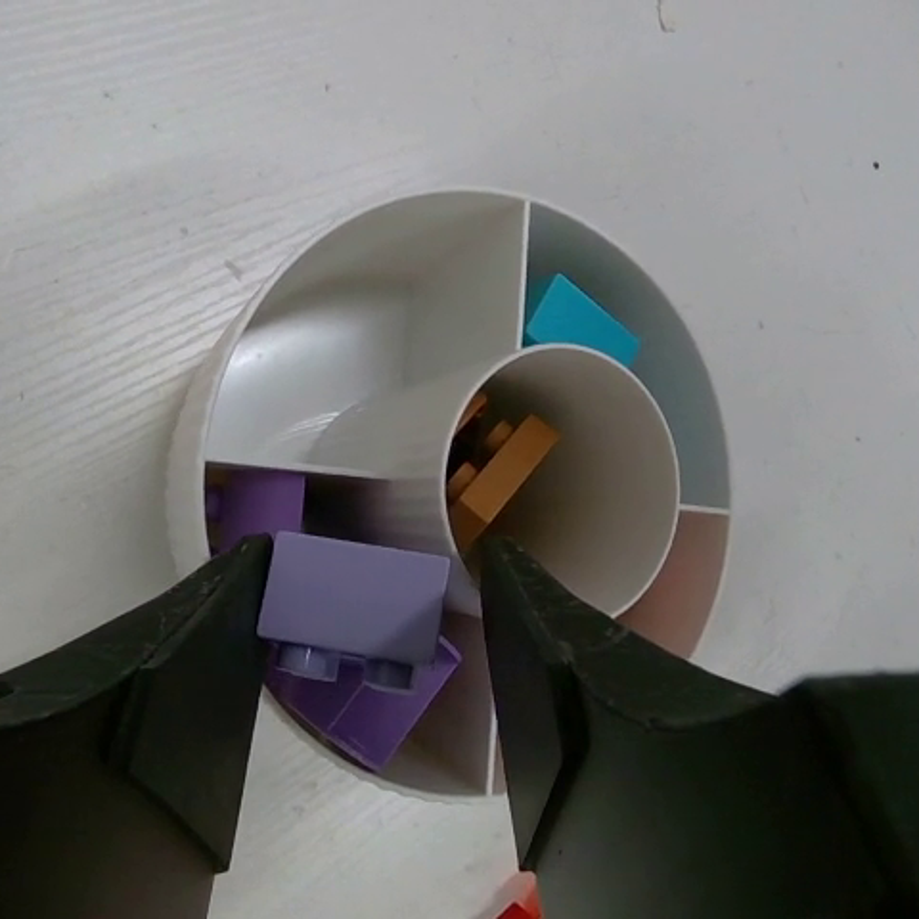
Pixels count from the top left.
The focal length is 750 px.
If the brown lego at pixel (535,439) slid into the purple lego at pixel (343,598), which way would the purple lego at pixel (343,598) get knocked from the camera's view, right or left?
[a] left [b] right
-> a
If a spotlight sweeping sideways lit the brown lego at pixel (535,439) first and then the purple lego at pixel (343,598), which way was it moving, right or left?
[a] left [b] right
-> a
